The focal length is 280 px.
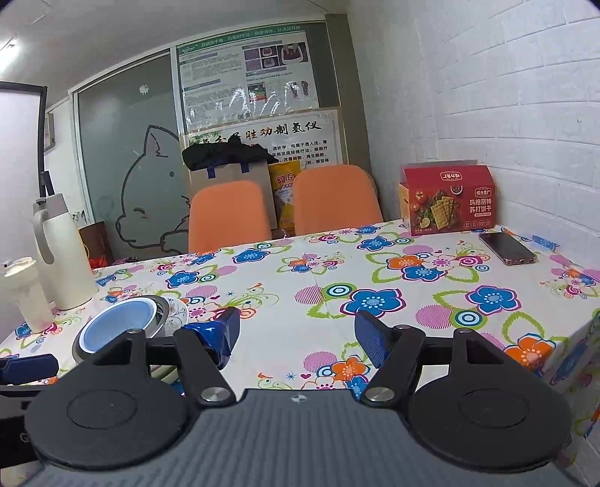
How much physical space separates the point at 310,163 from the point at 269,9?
3.203ft

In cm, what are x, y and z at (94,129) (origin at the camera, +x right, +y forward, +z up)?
(-142.5, 142.5, 79.9)

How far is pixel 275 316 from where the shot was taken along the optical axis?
38.9cm

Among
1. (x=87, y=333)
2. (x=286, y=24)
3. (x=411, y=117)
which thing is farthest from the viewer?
(x=286, y=24)

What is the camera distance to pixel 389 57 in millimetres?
969

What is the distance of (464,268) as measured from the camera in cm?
42.3

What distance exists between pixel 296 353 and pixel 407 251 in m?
0.336

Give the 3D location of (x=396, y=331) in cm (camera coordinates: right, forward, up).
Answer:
(3.4, 9.2, -3.1)

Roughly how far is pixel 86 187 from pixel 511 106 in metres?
2.282

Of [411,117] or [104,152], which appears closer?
[411,117]

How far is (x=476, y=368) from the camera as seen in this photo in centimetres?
5.9

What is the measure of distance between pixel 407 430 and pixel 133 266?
82.0cm

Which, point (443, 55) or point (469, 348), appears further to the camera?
point (443, 55)

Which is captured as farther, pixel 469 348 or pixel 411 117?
pixel 411 117

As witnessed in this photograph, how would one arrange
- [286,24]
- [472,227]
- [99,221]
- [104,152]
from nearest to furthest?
1. [472,227]
2. [286,24]
3. [104,152]
4. [99,221]

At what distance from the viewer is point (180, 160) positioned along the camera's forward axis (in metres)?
1.554

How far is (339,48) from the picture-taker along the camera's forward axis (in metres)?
1.353

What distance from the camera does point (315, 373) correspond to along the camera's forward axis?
0.882ft

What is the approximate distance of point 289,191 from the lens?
149.7 centimetres

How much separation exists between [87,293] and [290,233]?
1096 mm

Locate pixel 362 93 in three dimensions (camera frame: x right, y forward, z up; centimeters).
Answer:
(35.9, 142.6, 87.9)

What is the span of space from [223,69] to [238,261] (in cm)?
133.9

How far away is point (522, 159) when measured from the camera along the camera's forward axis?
452mm
